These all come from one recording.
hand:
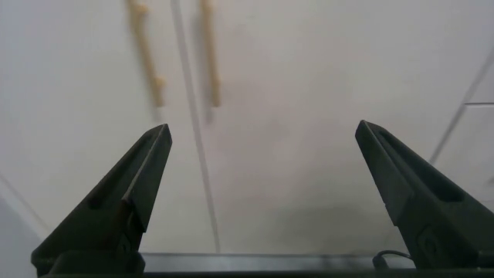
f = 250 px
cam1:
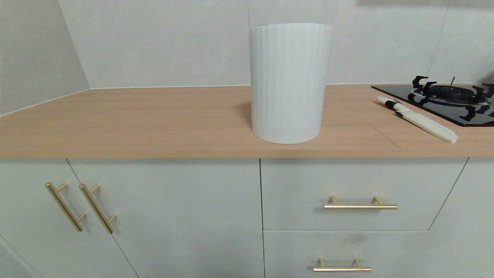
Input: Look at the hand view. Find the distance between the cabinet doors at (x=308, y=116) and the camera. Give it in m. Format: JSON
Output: {"answer_m": 0.37}
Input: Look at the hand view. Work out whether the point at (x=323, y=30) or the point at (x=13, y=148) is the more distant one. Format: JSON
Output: {"answer": "point at (x=13, y=148)"}
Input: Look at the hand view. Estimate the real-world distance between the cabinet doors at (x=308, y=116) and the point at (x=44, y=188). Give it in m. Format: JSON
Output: {"answer_m": 0.53}
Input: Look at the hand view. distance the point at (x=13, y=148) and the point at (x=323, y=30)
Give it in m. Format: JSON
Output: {"answer_m": 0.54}
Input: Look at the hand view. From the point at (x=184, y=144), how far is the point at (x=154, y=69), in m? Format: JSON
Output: {"answer_m": 0.13}
